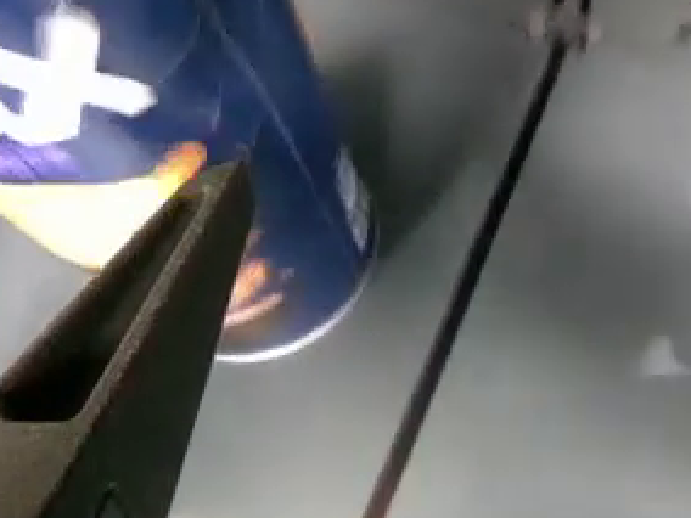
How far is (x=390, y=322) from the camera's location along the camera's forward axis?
0.743 ft

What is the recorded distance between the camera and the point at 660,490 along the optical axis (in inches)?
7.24

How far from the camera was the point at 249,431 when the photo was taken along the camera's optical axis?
0.226 m

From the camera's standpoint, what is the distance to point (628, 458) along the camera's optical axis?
18.9cm

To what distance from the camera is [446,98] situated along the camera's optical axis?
246 mm

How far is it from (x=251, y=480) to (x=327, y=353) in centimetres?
3.8

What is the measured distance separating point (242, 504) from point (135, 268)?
13.2cm

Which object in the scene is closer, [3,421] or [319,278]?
[3,421]

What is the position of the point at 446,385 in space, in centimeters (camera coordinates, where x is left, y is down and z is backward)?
(-2.7, 3.3, -21.0)

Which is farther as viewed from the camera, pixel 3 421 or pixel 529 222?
pixel 529 222

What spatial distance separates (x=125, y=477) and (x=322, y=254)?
112 mm

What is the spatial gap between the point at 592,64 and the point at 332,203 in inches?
4.05

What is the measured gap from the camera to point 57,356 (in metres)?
0.091

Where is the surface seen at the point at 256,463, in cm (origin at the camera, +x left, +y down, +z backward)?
(2.2, 5.3, -22.1)

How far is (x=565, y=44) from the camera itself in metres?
0.239

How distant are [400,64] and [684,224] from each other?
103 mm

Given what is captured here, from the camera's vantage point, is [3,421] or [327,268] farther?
[327,268]

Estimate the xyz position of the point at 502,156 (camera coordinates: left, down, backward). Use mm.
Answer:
(-47, -31, -234)

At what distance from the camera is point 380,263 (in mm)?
235

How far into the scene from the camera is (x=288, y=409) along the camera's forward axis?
0.225 m

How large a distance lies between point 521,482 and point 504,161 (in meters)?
0.093
